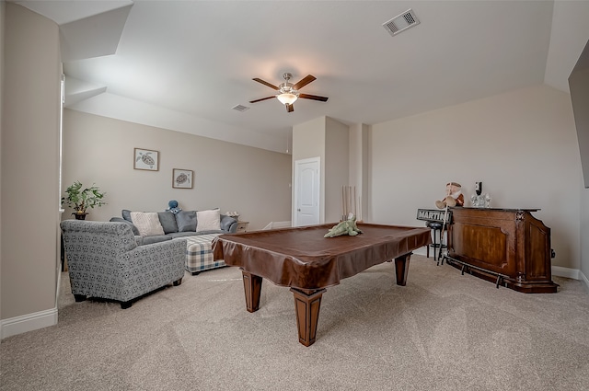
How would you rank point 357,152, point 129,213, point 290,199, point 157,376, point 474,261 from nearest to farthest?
point 157,376 < point 474,261 < point 129,213 < point 357,152 < point 290,199

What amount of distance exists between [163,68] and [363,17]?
2678 mm

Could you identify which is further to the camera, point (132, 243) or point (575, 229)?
point (575, 229)

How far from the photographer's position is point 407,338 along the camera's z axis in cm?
186

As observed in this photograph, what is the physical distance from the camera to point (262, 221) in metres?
7.13

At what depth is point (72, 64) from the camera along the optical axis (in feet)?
11.0

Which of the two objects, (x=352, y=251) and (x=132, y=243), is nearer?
(x=352, y=251)

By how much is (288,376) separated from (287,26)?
9.93ft

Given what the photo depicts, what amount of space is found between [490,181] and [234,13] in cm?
460

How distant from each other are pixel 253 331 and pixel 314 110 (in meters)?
4.12

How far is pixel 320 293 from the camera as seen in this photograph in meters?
1.72

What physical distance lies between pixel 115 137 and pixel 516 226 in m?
6.40

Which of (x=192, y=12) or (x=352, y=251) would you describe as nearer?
(x=352, y=251)

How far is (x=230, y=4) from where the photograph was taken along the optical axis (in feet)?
7.45

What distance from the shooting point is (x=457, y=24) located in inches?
97.7

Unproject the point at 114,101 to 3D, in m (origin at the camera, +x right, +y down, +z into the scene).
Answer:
(-3.20, -1.67, 4.37)

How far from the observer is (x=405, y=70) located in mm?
3359

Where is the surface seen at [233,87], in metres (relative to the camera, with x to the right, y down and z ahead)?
(-0.98, -1.73, 3.95)

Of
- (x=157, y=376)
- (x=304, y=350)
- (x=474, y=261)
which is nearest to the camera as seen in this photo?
(x=157, y=376)

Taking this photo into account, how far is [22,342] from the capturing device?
1.78 metres

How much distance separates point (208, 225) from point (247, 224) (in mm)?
1061

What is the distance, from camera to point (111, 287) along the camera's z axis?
7.71 feet

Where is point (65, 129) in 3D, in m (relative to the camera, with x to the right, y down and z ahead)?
(-3.81, -1.10, 4.09)
